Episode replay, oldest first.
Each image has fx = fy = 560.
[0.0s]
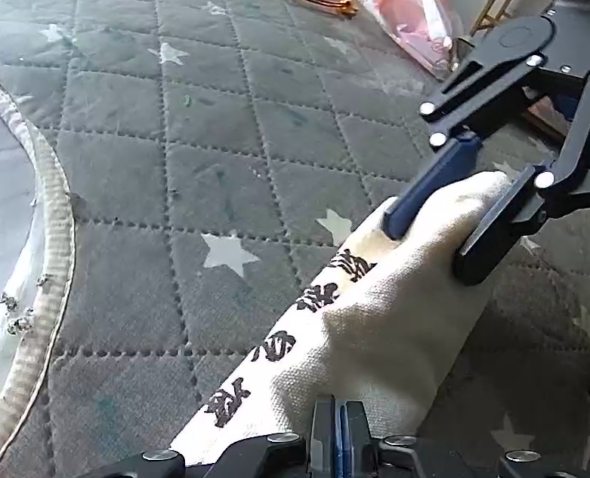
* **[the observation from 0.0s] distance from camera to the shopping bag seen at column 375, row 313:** 0.193m.
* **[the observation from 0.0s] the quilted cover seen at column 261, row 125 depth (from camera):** 0.308m.
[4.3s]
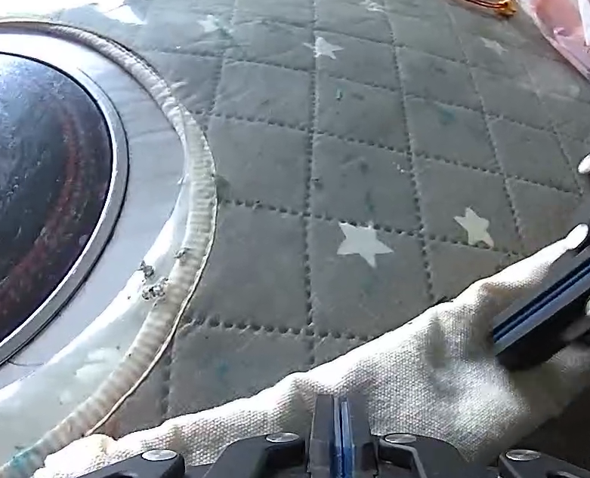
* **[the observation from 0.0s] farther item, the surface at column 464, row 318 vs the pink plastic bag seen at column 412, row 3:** The pink plastic bag seen at column 412, row 3.
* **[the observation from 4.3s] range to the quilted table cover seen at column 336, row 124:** 0.295m.
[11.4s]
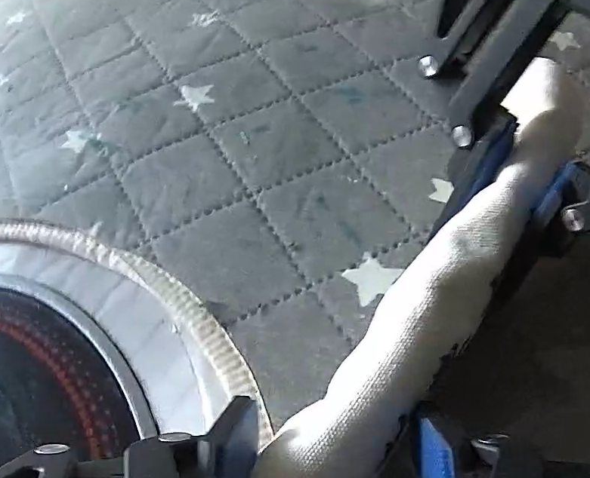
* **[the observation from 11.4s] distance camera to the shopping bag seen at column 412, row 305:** 0.161m.
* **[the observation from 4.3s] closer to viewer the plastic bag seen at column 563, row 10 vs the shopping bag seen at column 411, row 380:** The shopping bag.
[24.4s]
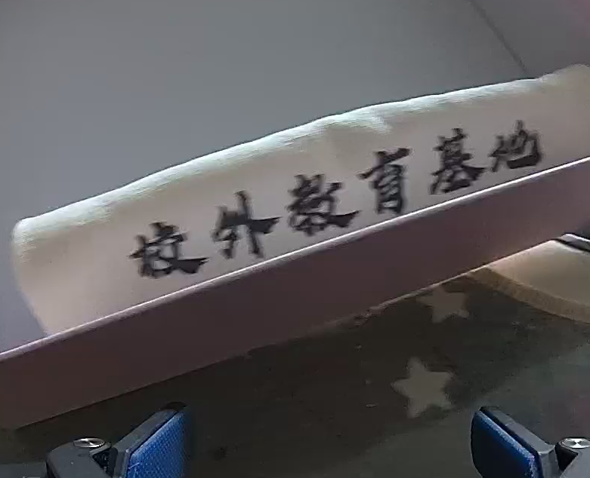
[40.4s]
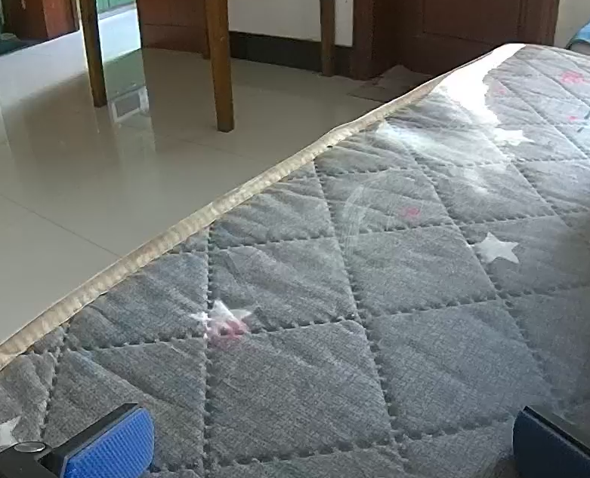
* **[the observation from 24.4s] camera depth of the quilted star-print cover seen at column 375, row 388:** 0.242m.
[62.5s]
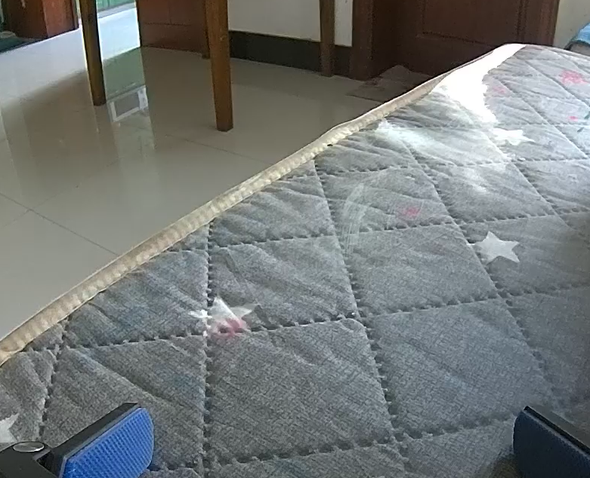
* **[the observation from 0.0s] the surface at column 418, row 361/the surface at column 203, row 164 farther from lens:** The surface at column 203, row 164.
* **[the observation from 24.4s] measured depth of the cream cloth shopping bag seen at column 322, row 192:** 0.228m.
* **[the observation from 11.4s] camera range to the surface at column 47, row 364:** 0.229m.
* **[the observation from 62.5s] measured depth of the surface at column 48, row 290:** 1.407m.
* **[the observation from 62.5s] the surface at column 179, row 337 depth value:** 0.220m.
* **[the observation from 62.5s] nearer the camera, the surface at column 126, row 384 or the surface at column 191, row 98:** The surface at column 126, row 384.
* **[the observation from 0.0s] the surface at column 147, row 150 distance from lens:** 0.261m.
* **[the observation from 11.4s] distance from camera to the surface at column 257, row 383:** 0.212m.
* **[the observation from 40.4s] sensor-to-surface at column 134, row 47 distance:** 3.316m.
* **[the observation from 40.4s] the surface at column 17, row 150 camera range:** 2.198m.
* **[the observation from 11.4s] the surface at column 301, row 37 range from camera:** 0.346m.
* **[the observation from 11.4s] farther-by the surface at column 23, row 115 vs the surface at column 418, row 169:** 0.063m.
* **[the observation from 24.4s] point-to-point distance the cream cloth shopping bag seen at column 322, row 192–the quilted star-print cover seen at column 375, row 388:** 0.089m.
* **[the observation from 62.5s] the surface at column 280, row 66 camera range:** 2.777m.
